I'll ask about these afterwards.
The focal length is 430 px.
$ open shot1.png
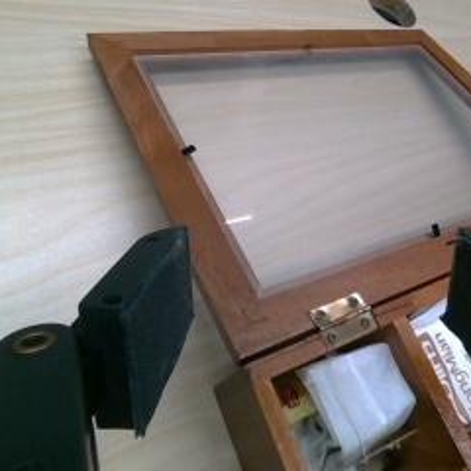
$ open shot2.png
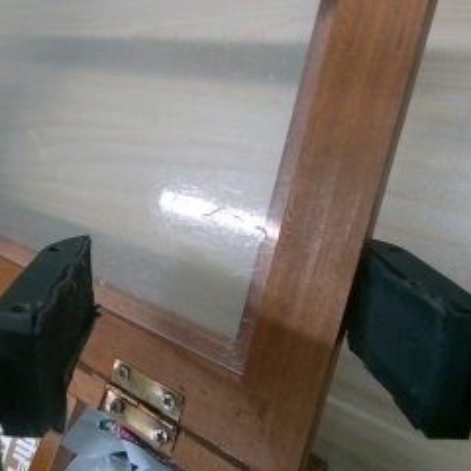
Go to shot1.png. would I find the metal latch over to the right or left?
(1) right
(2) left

1

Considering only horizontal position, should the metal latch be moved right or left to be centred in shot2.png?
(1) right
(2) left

1

